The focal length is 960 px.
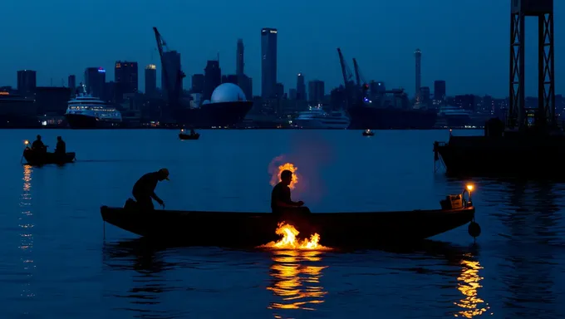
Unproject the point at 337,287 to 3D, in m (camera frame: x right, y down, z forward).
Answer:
(1.20, 2.77, 20.84)

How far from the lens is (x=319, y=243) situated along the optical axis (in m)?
26.9

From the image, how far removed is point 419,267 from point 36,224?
1695cm

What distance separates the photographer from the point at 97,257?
26.0 m

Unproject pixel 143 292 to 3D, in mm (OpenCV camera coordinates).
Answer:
(-2925, 2803, 20156)

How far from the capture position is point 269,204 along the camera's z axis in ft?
151

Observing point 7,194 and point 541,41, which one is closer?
point 7,194

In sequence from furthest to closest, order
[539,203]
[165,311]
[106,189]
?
1. [106,189]
2. [539,203]
3. [165,311]

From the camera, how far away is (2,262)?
24.7 meters

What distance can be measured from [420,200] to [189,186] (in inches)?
694

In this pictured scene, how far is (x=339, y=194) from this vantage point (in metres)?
53.3

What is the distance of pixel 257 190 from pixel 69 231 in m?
24.0

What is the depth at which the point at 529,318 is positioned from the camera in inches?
683

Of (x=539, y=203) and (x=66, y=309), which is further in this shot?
(x=539, y=203)

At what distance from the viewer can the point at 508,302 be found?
62.1 feet

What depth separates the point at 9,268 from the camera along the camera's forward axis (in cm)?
2367

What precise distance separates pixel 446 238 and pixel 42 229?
45.8 feet

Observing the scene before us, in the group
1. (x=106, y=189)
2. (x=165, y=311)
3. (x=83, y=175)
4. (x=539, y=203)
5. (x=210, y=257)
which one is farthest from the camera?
(x=83, y=175)

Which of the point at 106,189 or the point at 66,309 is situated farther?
the point at 106,189

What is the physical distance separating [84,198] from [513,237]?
2575 centimetres

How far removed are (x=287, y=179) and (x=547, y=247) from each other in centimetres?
817

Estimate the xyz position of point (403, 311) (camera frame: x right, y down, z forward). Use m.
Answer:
(2.29, 2.87, 18.12)

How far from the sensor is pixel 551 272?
74.5 feet
